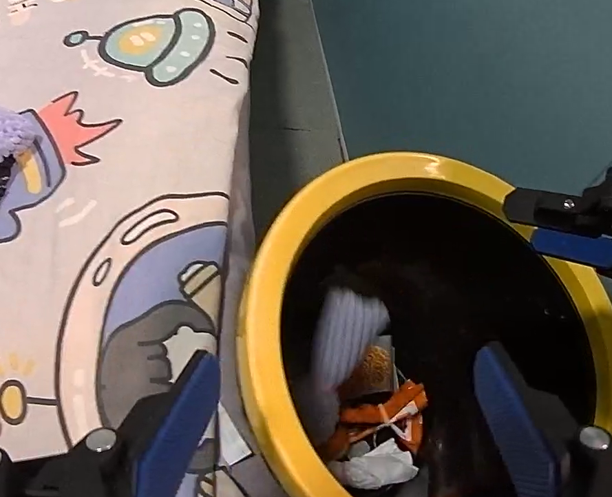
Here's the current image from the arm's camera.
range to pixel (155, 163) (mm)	314
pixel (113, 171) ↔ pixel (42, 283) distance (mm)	104
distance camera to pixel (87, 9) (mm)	407
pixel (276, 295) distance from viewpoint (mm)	206
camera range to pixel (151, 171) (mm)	309
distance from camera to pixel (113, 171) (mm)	298
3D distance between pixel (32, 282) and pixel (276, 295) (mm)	170
